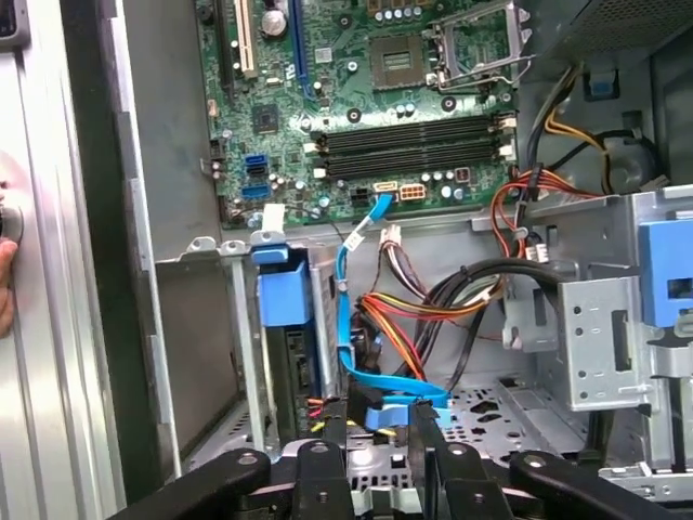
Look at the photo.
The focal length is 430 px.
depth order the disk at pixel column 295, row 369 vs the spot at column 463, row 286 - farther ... spot at column 463, row 286
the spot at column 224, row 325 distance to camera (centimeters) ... 35.5
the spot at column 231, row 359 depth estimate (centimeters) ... 35.6
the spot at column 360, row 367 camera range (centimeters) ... 33.5
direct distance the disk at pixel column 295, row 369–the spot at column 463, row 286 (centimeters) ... 14.6
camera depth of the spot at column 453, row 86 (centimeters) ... 33.3
